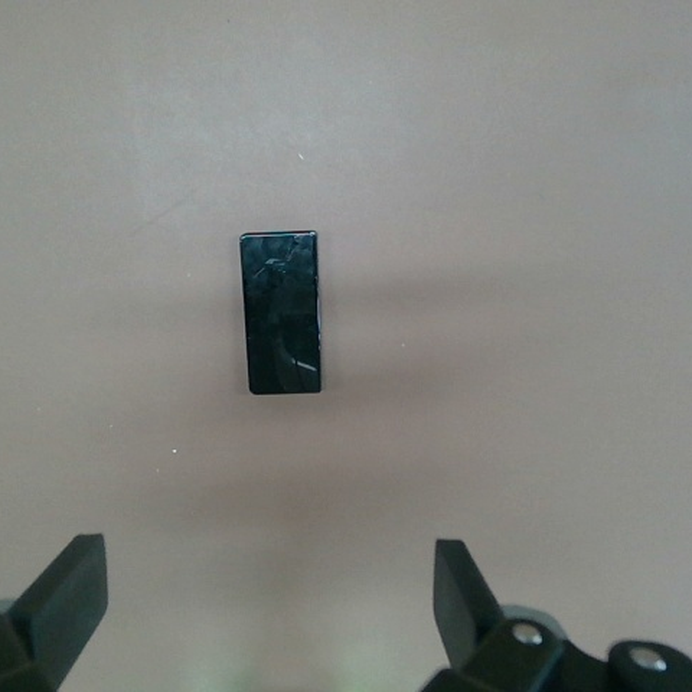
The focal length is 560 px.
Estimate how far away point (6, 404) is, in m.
0.559
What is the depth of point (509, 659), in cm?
9.8
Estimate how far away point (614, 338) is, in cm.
55.1
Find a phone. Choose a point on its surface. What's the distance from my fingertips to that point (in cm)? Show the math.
Where the fingertips would meet: pixel (275, 551), depth ≈ 16.4 cm
Phone: pixel (281, 258), depth ≈ 52.3 cm
Forward = object depth - fingertip depth = 52.3 - 16.4 = 35.9 cm
Right of the fingertips ≈ -1.8 cm
Down from the fingertips ≈ -14.3 cm
Distance = sqrt(forward^2 + right^2 + down^2) = sqrt(35.9^2 + (-1.8)^2 + (-14.3)^2) = 38.7 cm
